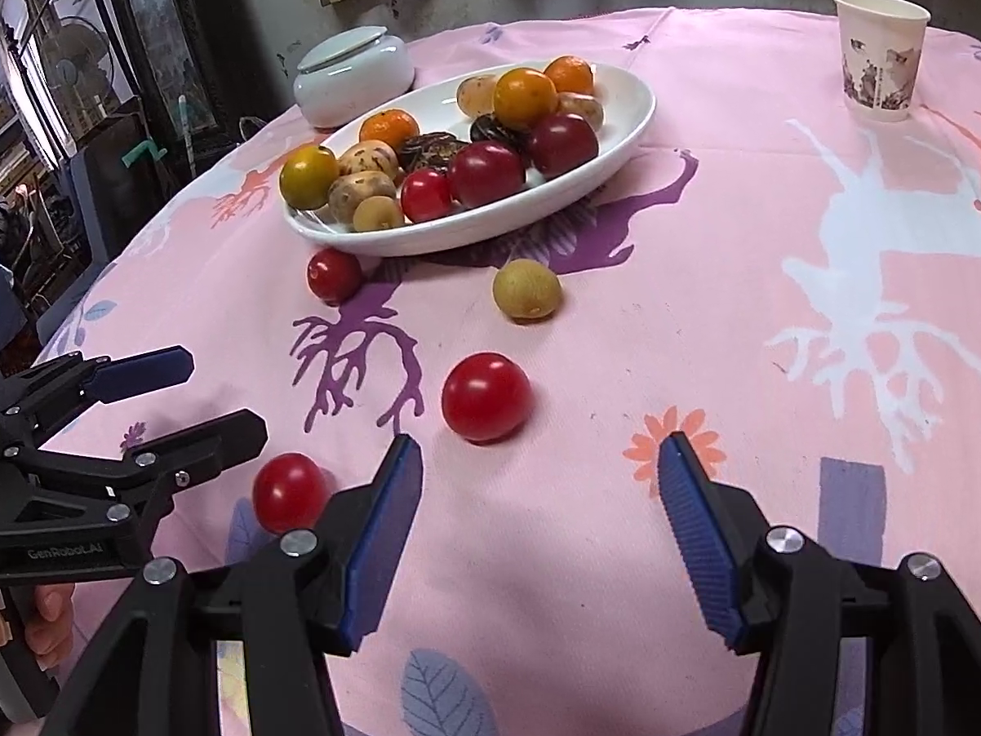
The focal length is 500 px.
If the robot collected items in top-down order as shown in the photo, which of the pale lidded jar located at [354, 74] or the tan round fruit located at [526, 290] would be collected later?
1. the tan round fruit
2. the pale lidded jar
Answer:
1. the tan round fruit
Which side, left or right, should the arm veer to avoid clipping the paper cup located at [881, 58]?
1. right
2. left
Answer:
2. left
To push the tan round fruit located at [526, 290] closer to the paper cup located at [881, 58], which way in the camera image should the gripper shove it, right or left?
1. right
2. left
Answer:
1. right
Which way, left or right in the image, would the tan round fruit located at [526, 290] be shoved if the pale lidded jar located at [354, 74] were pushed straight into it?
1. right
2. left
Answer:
1. right
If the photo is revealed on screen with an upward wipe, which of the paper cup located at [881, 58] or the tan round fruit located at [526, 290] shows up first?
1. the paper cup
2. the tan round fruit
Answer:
2. the tan round fruit
